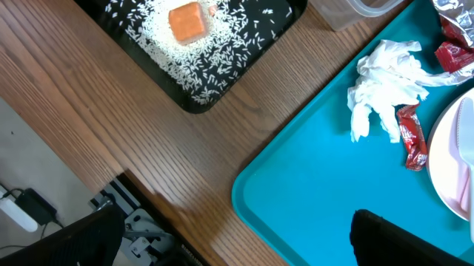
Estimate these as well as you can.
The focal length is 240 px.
Input: Q: in the end effector's frame, how should the end effector translate to align with the black tray at (164,77), in mm?
Output: Left: 95 mm, up: 0 mm
Input: left/right + up/down from the gripper axis to the orange cube at (187,18)
I need it in mm.
Output: Left: 57 mm, up: 70 mm
Input: How far should you strafe to line up with the teal tray at (318,176), in mm?
Output: Right: 107 mm
Input: Where along the depth axis is the black tray at (164,77), counting from the camera, in mm?
Output: 311 mm
Input: How much approach distance remains between the fingertips and the teal tray at (318,176), in mm?
Output: 187 mm
Input: Given the gripper's current pointing direction, how far ahead of the fingertips is the orange cube at (187,18), in mm?
Output: 232 mm
